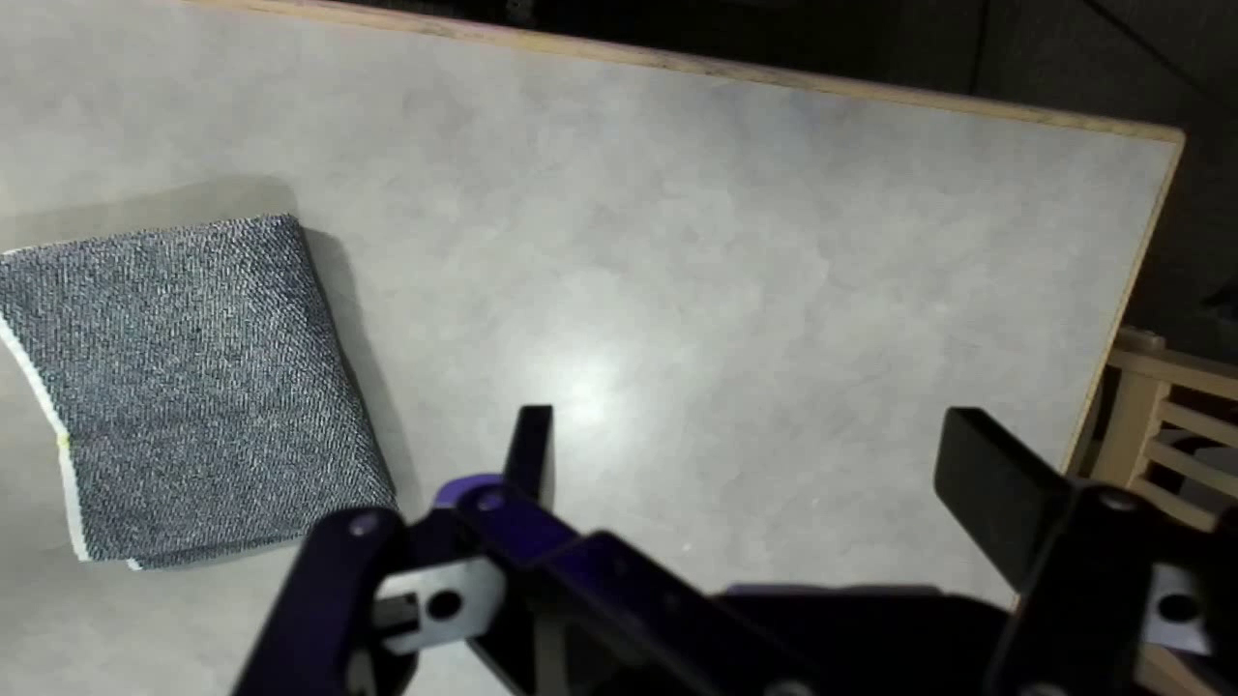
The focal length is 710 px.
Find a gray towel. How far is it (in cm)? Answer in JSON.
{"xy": [169, 332], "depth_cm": 47.2}
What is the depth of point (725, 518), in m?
0.64
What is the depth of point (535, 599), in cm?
9.6
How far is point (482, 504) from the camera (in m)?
0.11
